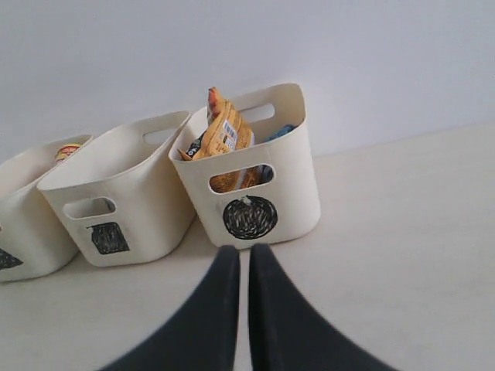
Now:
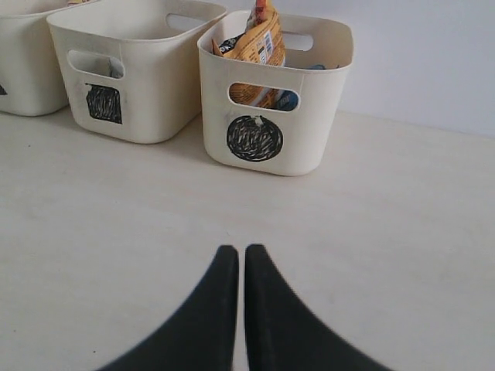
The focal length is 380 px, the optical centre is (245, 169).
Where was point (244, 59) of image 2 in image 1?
[211, 154]
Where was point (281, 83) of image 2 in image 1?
[251, 162]
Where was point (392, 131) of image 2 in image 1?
[379, 156]
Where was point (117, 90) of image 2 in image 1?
[115, 223]
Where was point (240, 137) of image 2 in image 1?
[237, 220]
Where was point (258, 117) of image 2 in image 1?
[245, 197]
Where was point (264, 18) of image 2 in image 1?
[218, 111]
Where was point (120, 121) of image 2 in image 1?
[127, 248]
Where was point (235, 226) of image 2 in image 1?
hidden
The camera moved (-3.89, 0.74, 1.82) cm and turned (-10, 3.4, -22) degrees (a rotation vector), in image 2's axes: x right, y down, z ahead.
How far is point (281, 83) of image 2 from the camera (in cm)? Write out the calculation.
Same point in image 1: (251, 162)
Lens distortion: small
With the camera's turn undone = (251, 162) rotated by (10, -3.4, 22) degrees = (244, 95)
Shift in x = 244 − 281 = -37 px
Pixels from centre = 244 − 245 = -1 px
Depth = (focal length × move right − pixels from centre × move ahead) ÷ shift = (380 × (-3.89) − (-1) × 1.82) ÷ (-37) = (-1478.2 − (-1.82)) ÷ (-37) = -1476.38 ÷ (-37) = 39.9 cm
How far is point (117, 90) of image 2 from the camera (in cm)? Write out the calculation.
Same point in image 1: (115, 223)
Lens distortion: small
With the camera's turn undone = (115, 223) rotated by (10, -3.4, 22) degrees = (91, 100)
Shift in x = 91 − 117 = -26 px
Pixels from centre = 91 − 245 = -154 px
Depth = (focal length × move right − pixels from centre × move ahead) ÷ shift = (380 × (-3.89) − (-154) × 1.82) ÷ (-26) = (-1478.2 − (-280.28)) ÷ (-26) = -1197.92 ÷ (-26) = 46.1 cm
